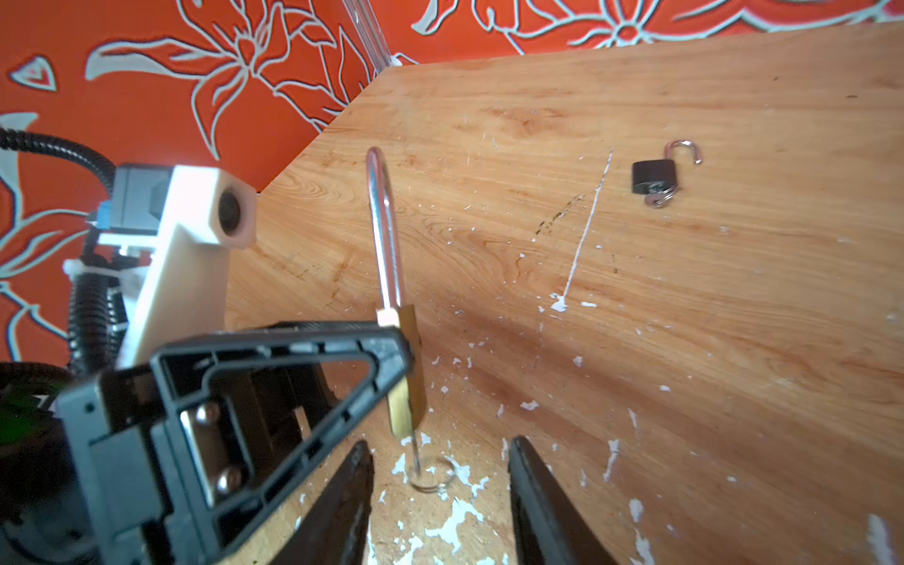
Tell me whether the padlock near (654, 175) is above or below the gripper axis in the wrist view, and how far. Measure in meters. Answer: I'd say 0.035 metres up.
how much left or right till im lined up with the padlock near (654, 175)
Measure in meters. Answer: Around 0.186 metres to the right.
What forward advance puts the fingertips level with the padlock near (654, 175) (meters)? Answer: 0.212 metres.
